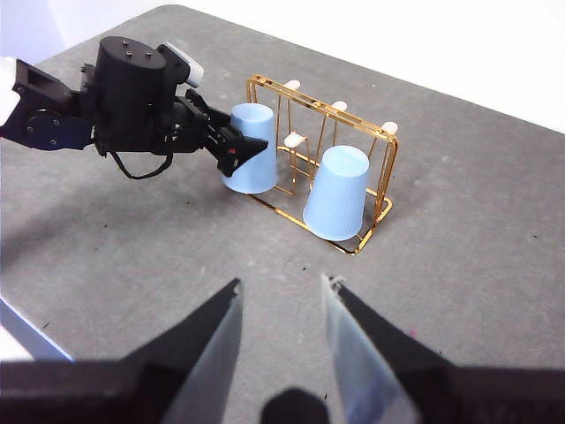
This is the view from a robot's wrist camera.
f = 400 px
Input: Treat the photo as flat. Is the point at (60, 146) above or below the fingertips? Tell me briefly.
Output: The point at (60, 146) appears above the fingertips in the photo.
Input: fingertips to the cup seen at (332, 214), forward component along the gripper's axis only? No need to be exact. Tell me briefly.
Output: 0.34 meters or so.
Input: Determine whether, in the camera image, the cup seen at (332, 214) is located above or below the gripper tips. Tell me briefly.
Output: In the camera image, the cup seen at (332, 214) is above the gripper tips.
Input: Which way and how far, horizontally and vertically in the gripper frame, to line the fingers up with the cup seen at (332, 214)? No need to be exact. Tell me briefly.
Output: You'd move 0.05 meters to the right and 0.11 meters down.
